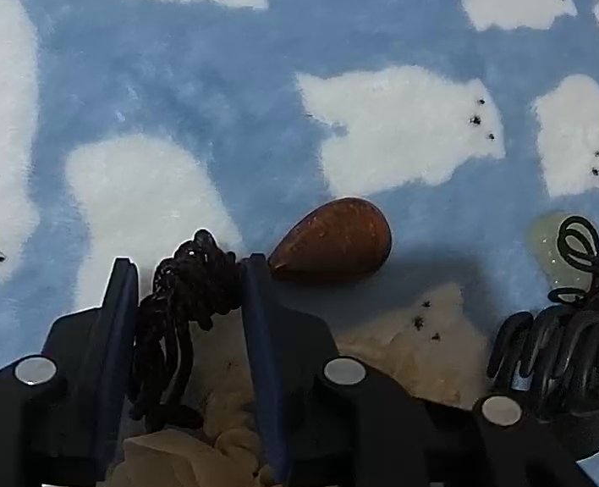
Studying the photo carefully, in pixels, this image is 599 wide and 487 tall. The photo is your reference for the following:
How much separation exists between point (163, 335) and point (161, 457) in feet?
0.099

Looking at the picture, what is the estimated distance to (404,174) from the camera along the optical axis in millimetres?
163

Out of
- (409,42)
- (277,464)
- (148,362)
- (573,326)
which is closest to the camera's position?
(277,464)

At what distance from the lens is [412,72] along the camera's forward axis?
169mm

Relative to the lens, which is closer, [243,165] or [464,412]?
[464,412]

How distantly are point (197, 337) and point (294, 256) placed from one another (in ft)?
0.110

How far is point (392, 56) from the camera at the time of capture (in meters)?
0.168

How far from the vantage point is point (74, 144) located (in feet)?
0.430

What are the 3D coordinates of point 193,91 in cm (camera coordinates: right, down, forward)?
(-3.0, -4.4, 14.4)

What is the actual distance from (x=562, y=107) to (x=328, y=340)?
0.512 ft

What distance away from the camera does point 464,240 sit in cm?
16.7

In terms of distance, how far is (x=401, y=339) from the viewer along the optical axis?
15.5 centimetres

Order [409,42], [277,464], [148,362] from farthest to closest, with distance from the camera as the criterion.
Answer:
1. [409,42]
2. [148,362]
3. [277,464]

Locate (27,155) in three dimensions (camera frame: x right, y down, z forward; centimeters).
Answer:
(-7.3, -2.2, 12.6)

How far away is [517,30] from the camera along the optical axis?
0.621 ft

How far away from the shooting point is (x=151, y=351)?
11.9 cm

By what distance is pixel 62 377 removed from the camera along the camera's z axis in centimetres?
7.7

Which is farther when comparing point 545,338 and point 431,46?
point 431,46

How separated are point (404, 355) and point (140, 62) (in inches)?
4.52

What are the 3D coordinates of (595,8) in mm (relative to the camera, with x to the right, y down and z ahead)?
(155, -105, 213)

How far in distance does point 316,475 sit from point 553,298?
13.6cm

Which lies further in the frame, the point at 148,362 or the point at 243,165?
the point at 243,165

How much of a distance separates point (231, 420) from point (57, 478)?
0.201ft
